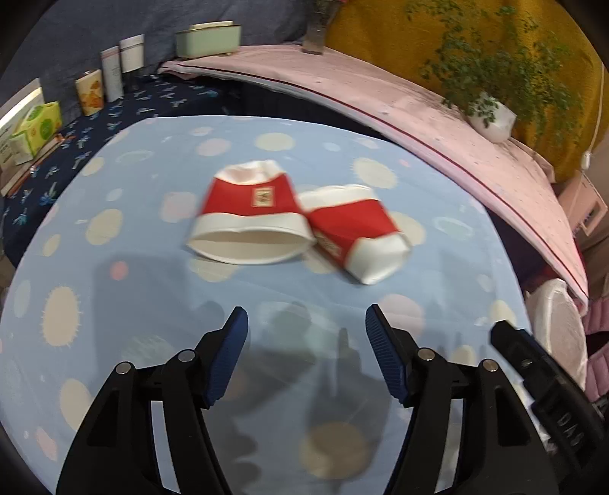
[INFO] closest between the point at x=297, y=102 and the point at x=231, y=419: The point at x=231, y=419
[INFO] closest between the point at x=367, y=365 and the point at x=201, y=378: The point at x=201, y=378
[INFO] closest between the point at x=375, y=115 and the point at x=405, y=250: The point at x=405, y=250
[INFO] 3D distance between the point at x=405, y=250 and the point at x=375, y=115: 28.7 cm
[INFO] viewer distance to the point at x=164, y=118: 32.8 cm
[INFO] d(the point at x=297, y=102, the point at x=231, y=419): 50.6 cm
